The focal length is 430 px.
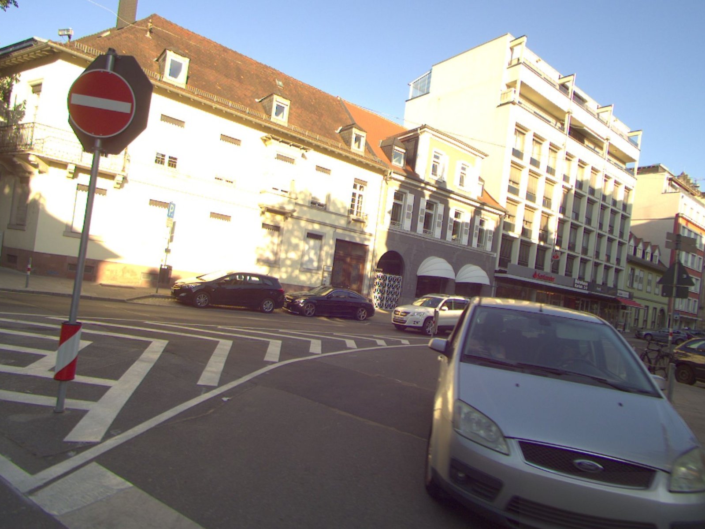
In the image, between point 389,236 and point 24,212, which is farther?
point 389,236

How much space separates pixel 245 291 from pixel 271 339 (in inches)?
275

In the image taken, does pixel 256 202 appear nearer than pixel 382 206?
Yes

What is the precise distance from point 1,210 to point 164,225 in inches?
251

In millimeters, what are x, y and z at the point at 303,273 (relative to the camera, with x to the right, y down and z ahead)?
(-2658, 488, 23684)

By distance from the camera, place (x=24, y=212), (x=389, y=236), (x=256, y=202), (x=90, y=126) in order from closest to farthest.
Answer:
(x=90, y=126), (x=24, y=212), (x=256, y=202), (x=389, y=236)

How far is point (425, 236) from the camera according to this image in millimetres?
29187

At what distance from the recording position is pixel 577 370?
140 inches

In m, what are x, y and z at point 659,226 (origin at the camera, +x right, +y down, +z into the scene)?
(41.27, -4.91, 59.02)

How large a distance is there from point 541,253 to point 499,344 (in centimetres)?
3833

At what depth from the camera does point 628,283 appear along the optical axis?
49.4 m

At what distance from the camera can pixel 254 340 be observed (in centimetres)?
977

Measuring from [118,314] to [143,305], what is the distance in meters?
3.53

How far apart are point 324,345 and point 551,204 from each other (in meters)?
34.8

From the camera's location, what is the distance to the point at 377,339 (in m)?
13.5

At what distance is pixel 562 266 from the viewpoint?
40.9m

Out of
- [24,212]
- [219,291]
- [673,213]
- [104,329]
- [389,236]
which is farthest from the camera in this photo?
[673,213]

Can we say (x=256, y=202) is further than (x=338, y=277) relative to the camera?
No

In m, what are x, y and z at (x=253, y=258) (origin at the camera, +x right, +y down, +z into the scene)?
(-4.98, -0.31, 21.78)

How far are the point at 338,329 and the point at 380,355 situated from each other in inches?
187

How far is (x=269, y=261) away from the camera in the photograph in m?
22.5

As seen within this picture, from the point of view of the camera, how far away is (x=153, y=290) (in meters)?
18.1

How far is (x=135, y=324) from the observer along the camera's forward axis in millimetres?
9622
